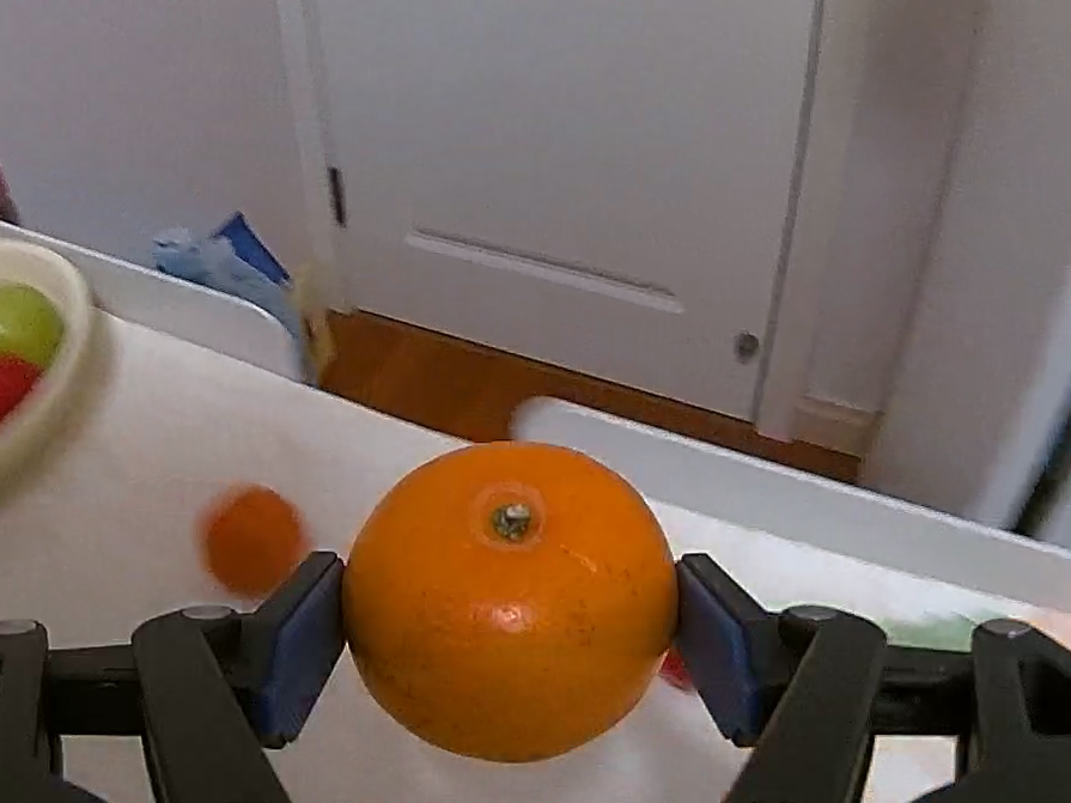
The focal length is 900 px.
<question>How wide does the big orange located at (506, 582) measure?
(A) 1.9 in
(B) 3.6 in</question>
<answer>A</answer>
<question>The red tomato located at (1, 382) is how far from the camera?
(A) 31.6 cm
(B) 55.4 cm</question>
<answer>A</answer>
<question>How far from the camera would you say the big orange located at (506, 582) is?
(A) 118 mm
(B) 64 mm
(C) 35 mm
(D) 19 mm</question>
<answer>A</answer>
